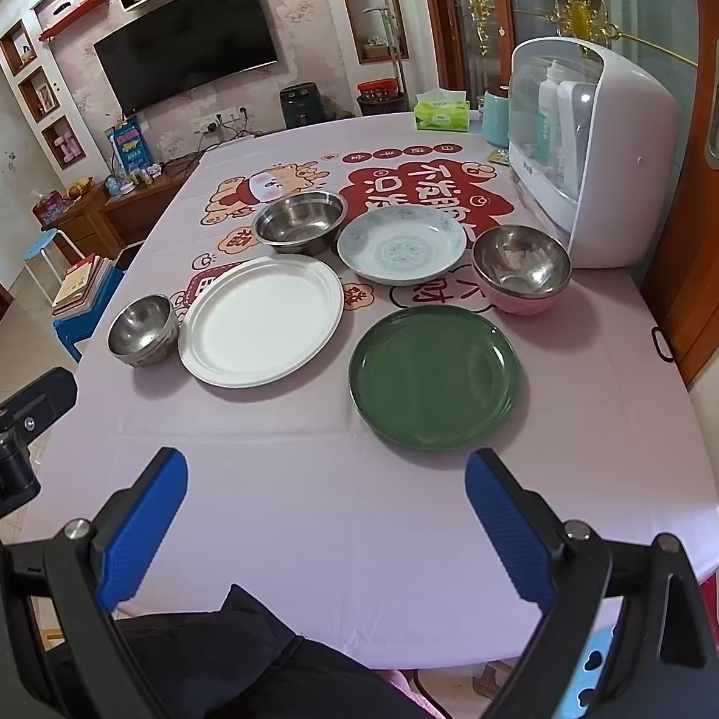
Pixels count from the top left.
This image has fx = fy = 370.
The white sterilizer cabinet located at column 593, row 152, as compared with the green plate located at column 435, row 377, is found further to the right in the image.
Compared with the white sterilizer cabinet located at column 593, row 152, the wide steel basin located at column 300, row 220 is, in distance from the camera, farther.
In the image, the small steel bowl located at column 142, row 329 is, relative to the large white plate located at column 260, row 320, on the left.
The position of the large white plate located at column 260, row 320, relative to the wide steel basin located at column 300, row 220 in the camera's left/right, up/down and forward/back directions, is 1.7 in to the left, 6.8 in down and 4.1 in back.
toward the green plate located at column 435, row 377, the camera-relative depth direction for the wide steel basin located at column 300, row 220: closer
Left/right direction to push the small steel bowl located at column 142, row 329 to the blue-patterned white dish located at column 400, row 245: right.
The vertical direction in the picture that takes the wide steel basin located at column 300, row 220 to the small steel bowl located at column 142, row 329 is down.
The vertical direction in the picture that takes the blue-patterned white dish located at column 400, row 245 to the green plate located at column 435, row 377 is down.
